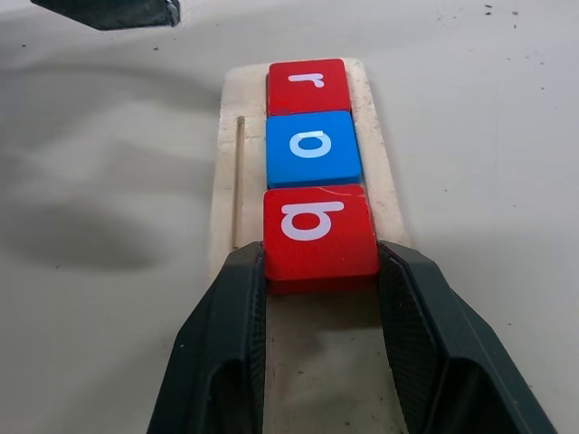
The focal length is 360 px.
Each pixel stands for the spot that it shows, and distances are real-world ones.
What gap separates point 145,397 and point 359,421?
2.12 inches

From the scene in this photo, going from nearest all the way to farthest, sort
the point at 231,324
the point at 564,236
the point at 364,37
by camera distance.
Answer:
1. the point at 231,324
2. the point at 564,236
3. the point at 364,37

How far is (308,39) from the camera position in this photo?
0.553 feet

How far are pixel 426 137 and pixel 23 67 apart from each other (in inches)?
7.52

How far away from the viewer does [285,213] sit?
10.0 centimetres

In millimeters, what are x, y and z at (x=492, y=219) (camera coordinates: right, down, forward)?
(65, 1, 111)

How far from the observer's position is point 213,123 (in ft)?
0.473

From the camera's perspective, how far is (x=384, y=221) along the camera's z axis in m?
0.108

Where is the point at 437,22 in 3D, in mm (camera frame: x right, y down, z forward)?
(73, -93, 169)

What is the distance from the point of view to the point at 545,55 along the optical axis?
0.495 ft

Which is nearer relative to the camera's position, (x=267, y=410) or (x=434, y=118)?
(x=267, y=410)

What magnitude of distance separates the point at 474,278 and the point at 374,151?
0.167 feet

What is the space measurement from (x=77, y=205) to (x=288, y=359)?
92 millimetres

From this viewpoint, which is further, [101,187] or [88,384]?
[101,187]

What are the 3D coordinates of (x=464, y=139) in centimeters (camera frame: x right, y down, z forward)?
(6.5, -2.8, 12.9)

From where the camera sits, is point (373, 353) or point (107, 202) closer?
point (373, 353)

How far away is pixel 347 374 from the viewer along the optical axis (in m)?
0.087

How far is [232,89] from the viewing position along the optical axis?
149 millimetres

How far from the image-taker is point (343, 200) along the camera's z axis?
0.333ft

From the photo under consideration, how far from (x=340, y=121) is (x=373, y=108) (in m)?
0.019

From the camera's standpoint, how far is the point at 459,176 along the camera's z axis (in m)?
0.120

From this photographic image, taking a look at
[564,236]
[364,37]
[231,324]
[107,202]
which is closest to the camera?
[231,324]

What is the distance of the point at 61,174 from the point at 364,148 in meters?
0.113
